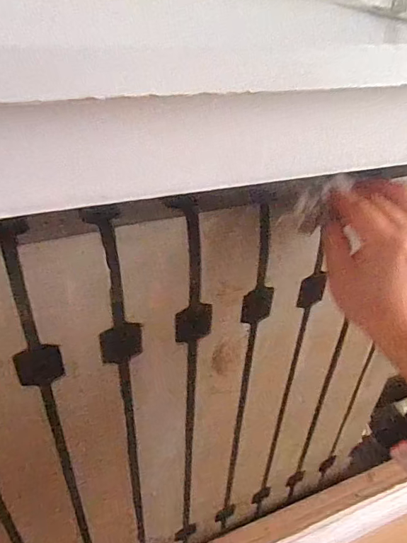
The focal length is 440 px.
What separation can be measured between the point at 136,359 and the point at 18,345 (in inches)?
3.86

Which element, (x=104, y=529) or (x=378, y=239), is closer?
(x=378, y=239)

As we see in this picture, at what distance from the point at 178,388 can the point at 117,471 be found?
123mm

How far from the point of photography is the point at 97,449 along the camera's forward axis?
1.424 feet

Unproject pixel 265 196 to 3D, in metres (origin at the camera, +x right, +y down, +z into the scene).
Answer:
(0.049, -0.058, 0.345)

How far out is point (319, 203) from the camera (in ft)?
1.04

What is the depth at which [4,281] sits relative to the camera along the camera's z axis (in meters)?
0.29

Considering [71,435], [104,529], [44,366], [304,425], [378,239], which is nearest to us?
[378,239]

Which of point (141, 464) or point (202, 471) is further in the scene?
point (202, 471)

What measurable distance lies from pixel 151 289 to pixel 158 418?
16.7 centimetres

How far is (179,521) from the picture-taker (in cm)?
59.1

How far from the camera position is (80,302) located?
32.3 cm

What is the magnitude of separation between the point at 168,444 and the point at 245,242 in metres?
0.26

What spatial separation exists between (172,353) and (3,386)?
13.5 cm

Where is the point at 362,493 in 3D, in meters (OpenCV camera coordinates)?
(0.242, 0.336, 0.660)

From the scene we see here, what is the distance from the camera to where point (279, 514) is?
2.196 feet

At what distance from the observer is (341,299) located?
33.3 centimetres

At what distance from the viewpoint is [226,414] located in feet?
1.61

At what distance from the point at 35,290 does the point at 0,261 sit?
0.03 meters

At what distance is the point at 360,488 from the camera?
2.159ft

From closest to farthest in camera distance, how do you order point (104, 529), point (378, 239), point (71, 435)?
point (378, 239) < point (71, 435) < point (104, 529)

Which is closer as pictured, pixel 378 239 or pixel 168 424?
pixel 378 239

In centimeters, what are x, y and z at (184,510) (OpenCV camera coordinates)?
(-2.5, 31.7, 58.7)
